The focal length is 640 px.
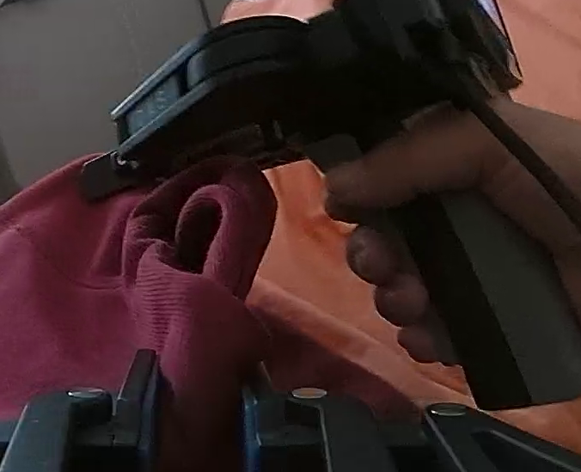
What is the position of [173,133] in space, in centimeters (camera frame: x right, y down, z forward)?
(-3.8, -3.3, 20.3)

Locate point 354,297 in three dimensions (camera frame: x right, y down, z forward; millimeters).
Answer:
(37, 35, 363)

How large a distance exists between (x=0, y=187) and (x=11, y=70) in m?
0.548

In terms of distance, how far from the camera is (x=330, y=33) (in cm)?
18.6

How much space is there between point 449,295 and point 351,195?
0.144 feet

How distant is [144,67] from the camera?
187.8cm

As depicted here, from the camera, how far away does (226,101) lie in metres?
0.193

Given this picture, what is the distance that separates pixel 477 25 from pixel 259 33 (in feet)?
0.214

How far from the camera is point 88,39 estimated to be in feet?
5.791

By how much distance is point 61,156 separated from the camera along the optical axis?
1.789 meters

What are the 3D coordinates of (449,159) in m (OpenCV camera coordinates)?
(0.048, -0.022, 0.188)

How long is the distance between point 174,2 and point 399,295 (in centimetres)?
187.8

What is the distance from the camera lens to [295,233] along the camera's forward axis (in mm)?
418

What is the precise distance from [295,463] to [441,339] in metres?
0.126

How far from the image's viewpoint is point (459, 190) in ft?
0.640

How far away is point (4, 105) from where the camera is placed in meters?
1.660

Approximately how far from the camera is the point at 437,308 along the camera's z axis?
0.676 ft
